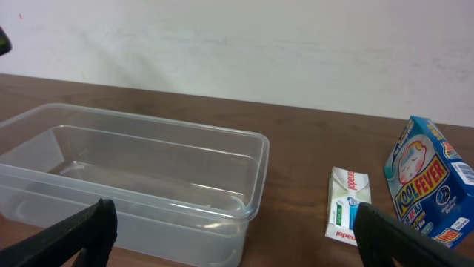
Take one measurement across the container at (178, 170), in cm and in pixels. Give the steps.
Physical size ≈ 15.7 cm
Edges: (117, 245), (138, 115)
Apparent size = √((138 - 117)² + (245 - 115)²) = 132 px
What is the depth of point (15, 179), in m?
0.238
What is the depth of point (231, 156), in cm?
31.3
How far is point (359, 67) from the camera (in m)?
0.538
